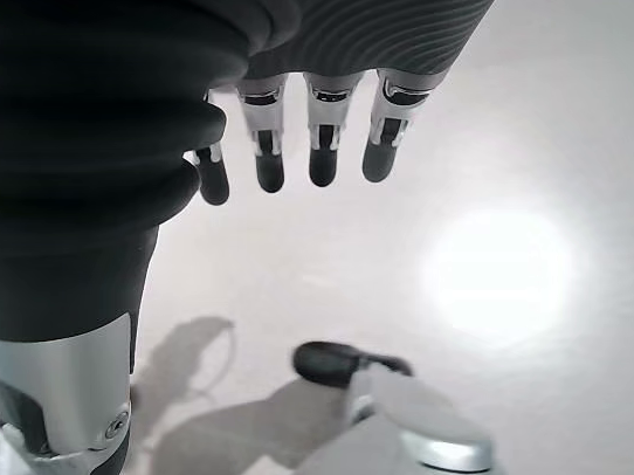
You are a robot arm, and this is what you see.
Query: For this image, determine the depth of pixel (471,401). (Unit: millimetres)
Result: It's 531 mm away.
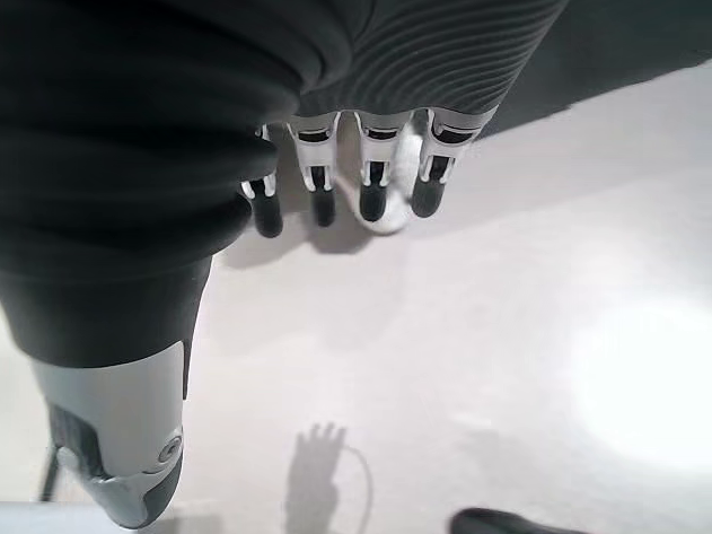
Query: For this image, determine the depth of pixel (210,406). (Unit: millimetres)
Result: It's 724 mm away.
